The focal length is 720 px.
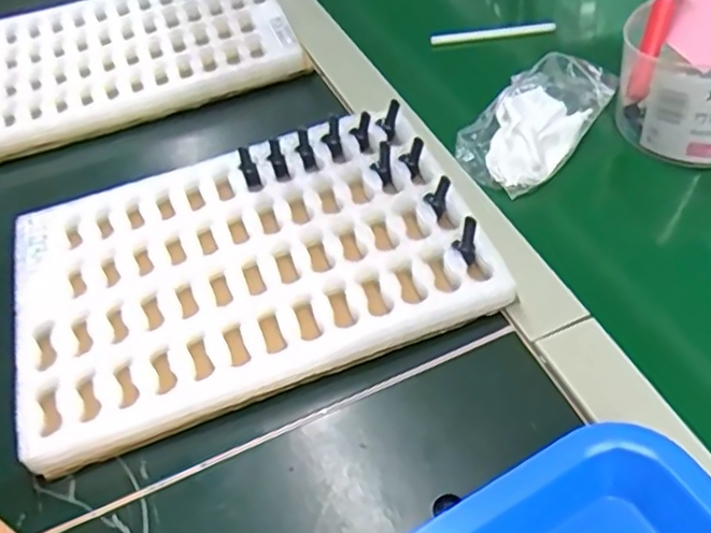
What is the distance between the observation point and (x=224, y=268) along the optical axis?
43.7 cm

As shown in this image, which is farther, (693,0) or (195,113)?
(195,113)

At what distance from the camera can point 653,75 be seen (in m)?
0.460

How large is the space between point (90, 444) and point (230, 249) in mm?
138

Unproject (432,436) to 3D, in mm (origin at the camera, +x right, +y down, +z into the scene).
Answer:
(40, 88, 373)

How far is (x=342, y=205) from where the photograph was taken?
0.462 m

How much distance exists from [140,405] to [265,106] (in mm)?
303

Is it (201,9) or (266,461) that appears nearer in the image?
(266,461)

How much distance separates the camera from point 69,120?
22.31 inches

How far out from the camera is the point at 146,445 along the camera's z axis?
15.20 inches

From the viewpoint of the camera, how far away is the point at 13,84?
60.6 cm

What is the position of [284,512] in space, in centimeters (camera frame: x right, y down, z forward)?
(-3.4, 11.9, 35.0)

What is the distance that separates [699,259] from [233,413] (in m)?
0.392

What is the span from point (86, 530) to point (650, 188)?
0.447m

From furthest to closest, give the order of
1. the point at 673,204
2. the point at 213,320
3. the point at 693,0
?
1. the point at 673,204
2. the point at 693,0
3. the point at 213,320

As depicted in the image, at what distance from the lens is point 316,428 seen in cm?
38.1

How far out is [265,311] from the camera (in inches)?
16.42

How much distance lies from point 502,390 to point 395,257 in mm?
101

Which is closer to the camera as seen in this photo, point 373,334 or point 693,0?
point 373,334

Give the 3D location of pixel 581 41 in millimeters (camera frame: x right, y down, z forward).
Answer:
(251, -251, 793)

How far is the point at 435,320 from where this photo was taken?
401mm

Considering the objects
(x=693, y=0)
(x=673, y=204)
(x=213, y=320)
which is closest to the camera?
(x=213, y=320)

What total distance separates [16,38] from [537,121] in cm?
46.1
